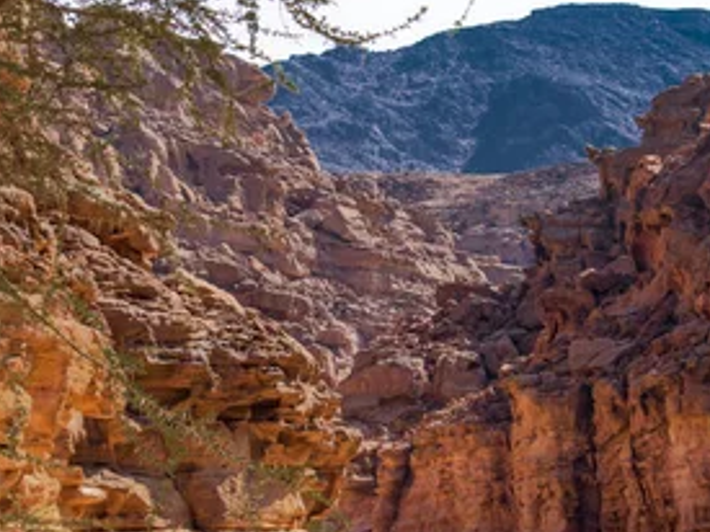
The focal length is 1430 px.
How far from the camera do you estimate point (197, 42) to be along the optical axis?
5625 millimetres

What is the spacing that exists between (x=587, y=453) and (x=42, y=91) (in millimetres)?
37663

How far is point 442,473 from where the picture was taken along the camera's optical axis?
5015 cm

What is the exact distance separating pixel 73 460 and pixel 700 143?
36.3 meters

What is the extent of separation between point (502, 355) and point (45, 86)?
171 feet

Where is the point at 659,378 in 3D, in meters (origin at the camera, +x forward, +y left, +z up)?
(37.03, -7.92, -2.92)

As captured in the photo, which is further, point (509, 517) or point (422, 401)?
point (422, 401)

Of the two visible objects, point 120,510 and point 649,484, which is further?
point 649,484

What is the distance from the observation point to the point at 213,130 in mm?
6041

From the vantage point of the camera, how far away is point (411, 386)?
58.6m

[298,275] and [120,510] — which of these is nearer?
[120,510]

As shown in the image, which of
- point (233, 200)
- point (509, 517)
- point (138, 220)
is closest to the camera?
point (138, 220)

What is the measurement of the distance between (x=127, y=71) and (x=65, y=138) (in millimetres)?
661

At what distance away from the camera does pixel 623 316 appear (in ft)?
152

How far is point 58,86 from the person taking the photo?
5.74 meters

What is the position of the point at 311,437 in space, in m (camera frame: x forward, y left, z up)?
(19.35, 0.59, -2.32)

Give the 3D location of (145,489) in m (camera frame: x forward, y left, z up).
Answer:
(15.65, 2.27, -2.43)

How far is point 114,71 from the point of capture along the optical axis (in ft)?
20.0

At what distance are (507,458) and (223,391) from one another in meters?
30.4

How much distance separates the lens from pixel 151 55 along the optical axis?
20.5 ft

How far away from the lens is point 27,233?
515 inches

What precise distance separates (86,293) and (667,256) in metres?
32.3

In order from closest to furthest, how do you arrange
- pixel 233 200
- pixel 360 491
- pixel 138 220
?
pixel 138 220
pixel 360 491
pixel 233 200
